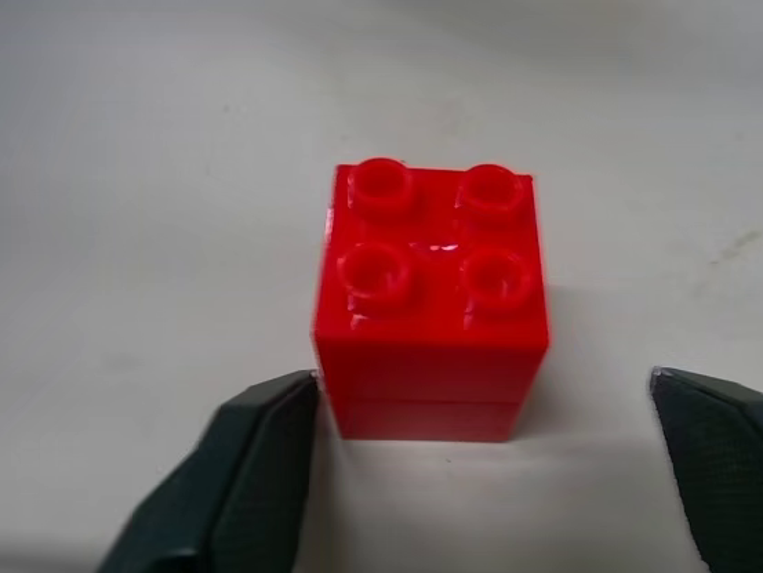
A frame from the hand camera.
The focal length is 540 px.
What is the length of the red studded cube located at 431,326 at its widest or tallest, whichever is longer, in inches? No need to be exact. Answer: 2 inches
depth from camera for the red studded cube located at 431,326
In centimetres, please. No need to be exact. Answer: 7 centimetres
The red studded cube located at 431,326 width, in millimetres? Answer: 32 millimetres
